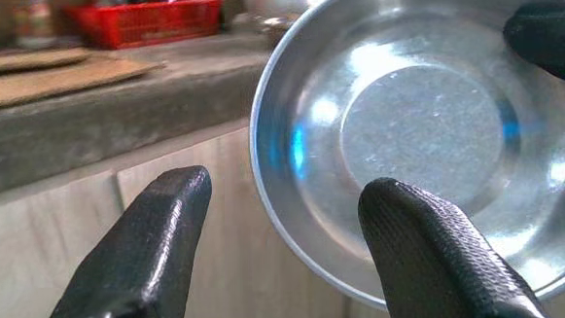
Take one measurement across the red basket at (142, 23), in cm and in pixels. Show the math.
Real size ≈ 30.3 cm
Edges: (79, 28), (219, 19)
Apparent size = √((219 − 79)² + (28 − 19)²) = 140 px
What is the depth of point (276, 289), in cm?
77.4
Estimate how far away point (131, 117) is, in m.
0.475
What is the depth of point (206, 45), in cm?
79.2
